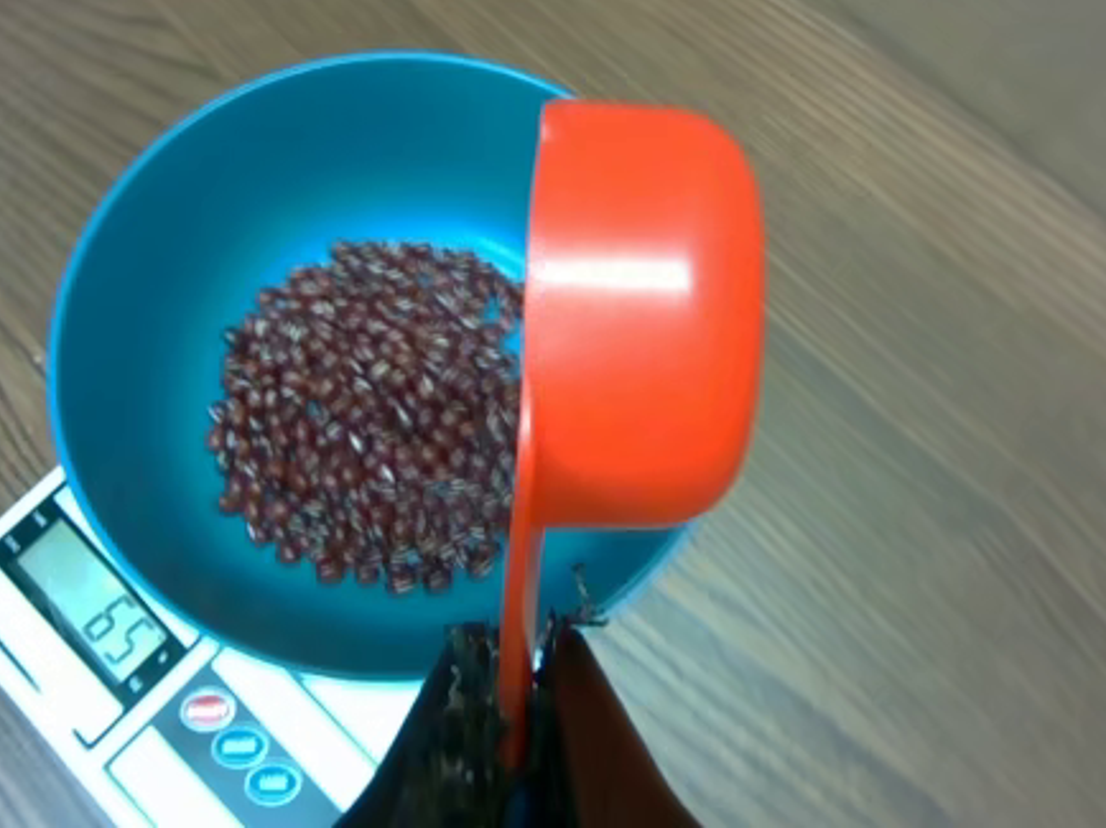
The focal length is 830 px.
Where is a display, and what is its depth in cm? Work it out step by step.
Location: (105, 620)
Endpoints: (35, 540), (141, 658)
Span in pixels = √((141 − 35)² + (658 − 540)²) = 159 px
Actual span ≈ 5.0 cm
Depth = focal length × actual span ÷ span in pixels = 830 × 5.0 ÷ 159 = 26.1 cm
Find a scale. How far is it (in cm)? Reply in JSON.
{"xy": [207, 740], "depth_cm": 24.0}
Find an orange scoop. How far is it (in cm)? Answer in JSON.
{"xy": [643, 281], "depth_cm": 9.2}
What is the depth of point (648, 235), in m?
0.09
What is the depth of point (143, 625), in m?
0.25
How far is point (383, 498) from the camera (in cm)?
24.3
